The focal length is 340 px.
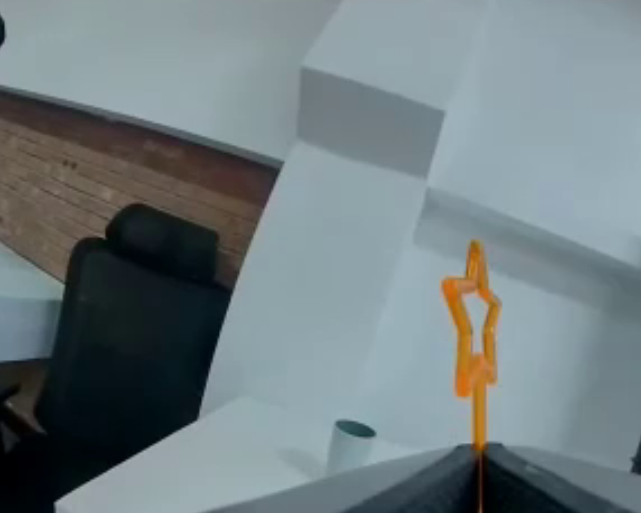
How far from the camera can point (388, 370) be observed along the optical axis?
3.334ft

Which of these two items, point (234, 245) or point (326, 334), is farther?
point (234, 245)

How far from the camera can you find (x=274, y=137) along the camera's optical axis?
1103mm

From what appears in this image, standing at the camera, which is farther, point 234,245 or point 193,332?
point 234,245

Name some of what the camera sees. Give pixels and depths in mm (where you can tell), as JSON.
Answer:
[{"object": "black office chair", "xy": [110, 368]}, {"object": "cup", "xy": [352, 440], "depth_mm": 538}, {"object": "orange star stick", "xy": [471, 332]}]

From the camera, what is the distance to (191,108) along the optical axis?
1.192 m

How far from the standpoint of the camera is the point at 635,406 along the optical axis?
2.534 feet

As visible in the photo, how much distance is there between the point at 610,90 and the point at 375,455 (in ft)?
4.717

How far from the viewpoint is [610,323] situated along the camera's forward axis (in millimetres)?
854

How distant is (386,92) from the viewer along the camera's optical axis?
82.0 cm

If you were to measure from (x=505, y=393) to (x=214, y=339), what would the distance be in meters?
0.920

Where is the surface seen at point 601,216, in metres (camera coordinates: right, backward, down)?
(0.845, -0.797, -0.149)

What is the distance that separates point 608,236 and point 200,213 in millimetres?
1378

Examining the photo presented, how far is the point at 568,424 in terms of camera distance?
837mm

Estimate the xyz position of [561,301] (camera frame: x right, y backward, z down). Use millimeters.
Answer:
(782, -916, 146)

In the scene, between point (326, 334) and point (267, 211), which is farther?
point (267, 211)

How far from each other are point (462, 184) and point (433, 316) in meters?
0.423

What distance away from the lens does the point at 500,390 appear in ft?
3.016
